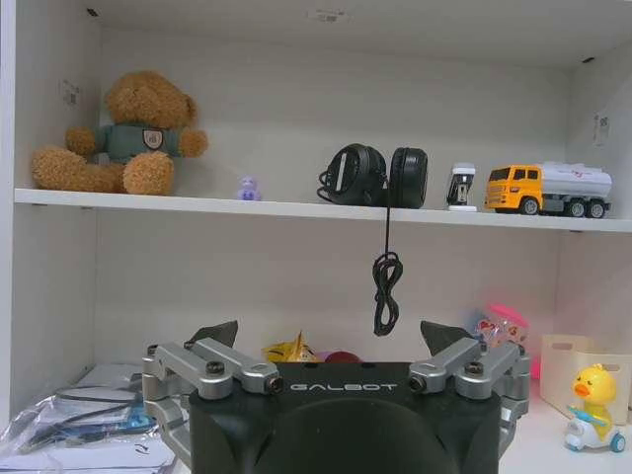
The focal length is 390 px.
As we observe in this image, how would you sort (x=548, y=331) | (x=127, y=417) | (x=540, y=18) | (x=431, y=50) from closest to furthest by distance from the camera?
(x=127, y=417), (x=540, y=18), (x=431, y=50), (x=548, y=331)

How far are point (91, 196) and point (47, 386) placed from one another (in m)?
0.327

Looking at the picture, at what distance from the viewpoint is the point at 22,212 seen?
0.523m

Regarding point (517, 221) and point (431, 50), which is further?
point (431, 50)

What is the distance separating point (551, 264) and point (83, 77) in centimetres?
98.7

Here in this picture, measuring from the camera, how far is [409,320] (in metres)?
0.805

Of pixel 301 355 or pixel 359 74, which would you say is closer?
pixel 301 355

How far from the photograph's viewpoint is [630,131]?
2.203 feet

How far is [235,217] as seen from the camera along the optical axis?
76.1 centimetres

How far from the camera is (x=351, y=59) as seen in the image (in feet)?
2.515

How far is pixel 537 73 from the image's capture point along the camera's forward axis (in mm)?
805

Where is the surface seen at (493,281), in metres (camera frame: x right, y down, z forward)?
(0.387, 0.088, 0.817)

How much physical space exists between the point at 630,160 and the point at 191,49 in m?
0.824

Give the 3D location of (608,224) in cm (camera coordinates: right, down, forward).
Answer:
(45.3, -2.4, 58.1)

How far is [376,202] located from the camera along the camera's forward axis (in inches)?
22.40

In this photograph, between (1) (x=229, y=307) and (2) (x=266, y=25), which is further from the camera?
(1) (x=229, y=307)

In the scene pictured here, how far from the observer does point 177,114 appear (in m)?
0.681

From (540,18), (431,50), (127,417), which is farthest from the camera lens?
(431,50)

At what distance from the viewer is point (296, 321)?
78.5 cm

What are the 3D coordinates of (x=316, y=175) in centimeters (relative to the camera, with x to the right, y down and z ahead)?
(1.1, -13.0, 77.5)

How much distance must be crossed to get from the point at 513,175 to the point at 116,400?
2.351 feet

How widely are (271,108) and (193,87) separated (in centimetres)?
15.4

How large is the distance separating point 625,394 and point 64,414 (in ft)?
2.845
